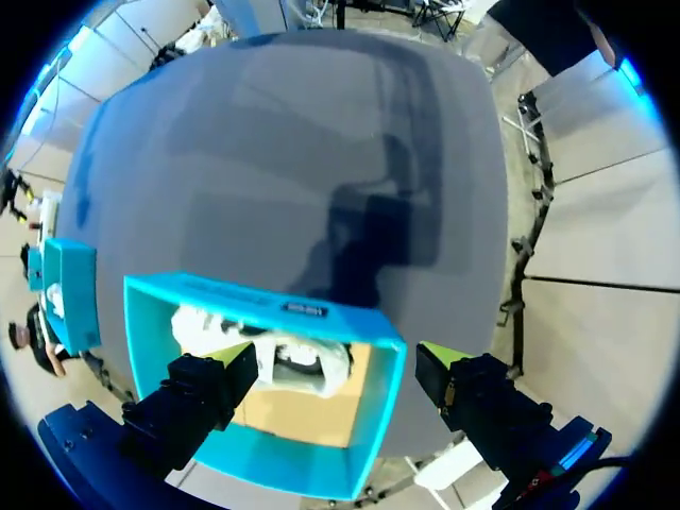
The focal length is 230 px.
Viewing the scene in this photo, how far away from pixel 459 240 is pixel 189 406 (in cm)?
39.2

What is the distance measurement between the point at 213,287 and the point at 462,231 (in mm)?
406

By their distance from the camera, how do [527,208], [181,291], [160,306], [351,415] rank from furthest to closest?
[527,208]
[351,415]
[160,306]
[181,291]

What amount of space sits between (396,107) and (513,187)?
4.211 ft

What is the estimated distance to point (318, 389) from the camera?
23.5cm

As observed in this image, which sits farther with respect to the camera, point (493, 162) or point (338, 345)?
point (493, 162)

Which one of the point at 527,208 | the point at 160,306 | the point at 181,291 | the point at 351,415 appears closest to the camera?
the point at 181,291

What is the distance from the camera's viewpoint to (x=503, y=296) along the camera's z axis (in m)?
1.090

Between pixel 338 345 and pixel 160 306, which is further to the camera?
pixel 160 306

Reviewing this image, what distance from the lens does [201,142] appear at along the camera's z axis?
0.347 meters

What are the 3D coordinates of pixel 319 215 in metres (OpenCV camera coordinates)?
(-0.029, -0.070, 0.342)

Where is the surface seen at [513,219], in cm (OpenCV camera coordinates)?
(110.2, -25.7, 108.0)

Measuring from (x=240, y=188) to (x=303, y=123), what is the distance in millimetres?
159

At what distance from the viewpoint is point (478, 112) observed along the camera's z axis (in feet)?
1.110

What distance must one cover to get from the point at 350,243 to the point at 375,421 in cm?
25.3

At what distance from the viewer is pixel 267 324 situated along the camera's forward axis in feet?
0.665

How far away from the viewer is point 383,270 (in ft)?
1.115

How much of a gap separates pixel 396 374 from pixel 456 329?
0.200m

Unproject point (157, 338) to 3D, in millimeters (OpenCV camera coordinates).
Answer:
(-309, 134, 275)

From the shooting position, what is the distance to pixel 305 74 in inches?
13.54

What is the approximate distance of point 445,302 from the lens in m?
0.338

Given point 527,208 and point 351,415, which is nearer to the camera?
point 351,415

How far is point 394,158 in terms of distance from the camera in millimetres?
341
